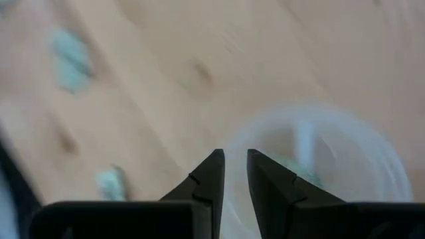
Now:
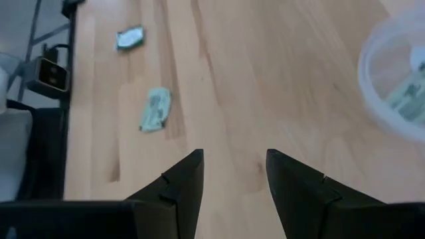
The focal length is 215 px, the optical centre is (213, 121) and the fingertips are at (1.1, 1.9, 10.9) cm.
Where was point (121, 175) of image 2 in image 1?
[79, 149]
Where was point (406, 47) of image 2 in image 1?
out of view
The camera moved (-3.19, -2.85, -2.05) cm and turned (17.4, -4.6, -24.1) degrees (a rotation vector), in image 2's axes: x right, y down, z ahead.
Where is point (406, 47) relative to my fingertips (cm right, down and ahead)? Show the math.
In image 1: out of view, so can't triangulate
Depth by eye ≈ 18.5 cm
Right of the camera ≈ 16.8 cm
Down from the camera ≈ -6.5 cm
From the fingertips = (right, down, depth) − fingertips = (16.8, -6.5, 18.5) − (1.1, 1.9, 10.9) = (15.7, -8.4, 7.6) cm
Between the fingers? no
